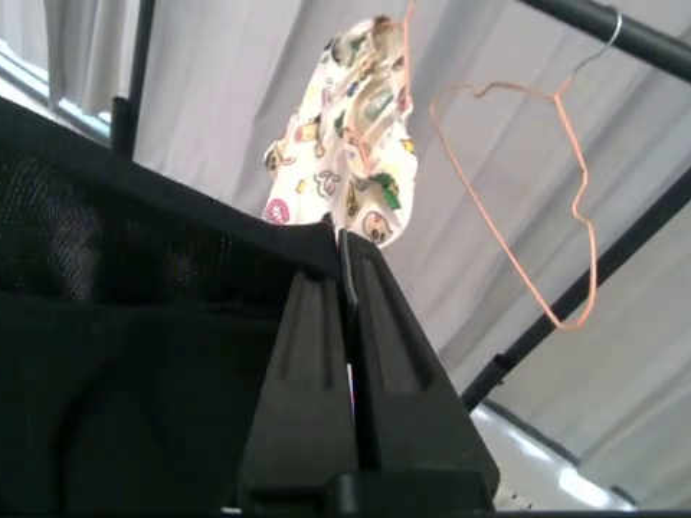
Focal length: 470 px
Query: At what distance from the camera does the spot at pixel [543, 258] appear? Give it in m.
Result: It's 1.300 m away.
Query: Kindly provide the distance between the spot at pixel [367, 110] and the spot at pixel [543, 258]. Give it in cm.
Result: roughly 91.6 cm
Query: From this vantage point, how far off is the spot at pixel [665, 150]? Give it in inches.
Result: Estimated at 42.2 in.
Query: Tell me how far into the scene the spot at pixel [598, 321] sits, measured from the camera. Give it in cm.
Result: The camera is 131.1 cm from the spot at pixel [598, 321].
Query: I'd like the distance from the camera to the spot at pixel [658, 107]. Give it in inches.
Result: Approximately 41.4 in.
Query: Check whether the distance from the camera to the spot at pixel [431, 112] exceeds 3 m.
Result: no
